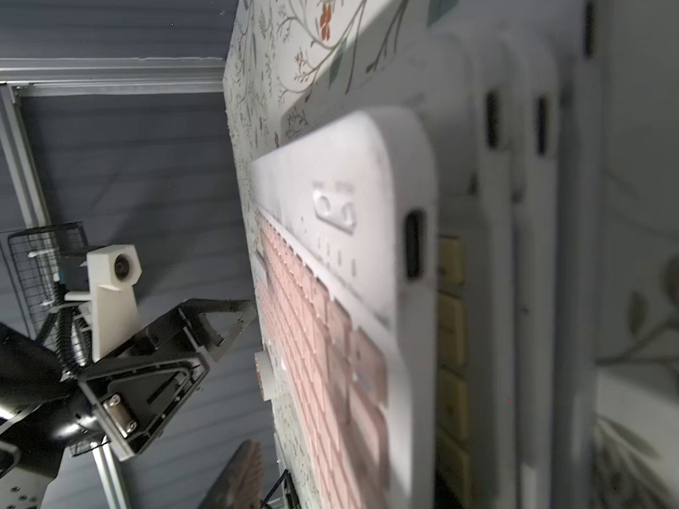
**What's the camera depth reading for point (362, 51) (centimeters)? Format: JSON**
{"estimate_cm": 13.6}

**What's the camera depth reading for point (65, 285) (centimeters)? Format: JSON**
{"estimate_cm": 26.4}

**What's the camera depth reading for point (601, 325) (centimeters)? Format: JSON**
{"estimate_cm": 6.6}

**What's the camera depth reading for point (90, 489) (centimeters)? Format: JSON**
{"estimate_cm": 70.9}

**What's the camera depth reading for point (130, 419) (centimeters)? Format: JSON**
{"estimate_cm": 22.5}

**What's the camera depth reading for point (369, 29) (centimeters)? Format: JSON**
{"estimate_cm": 12.8}

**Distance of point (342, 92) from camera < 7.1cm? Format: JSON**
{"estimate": false}

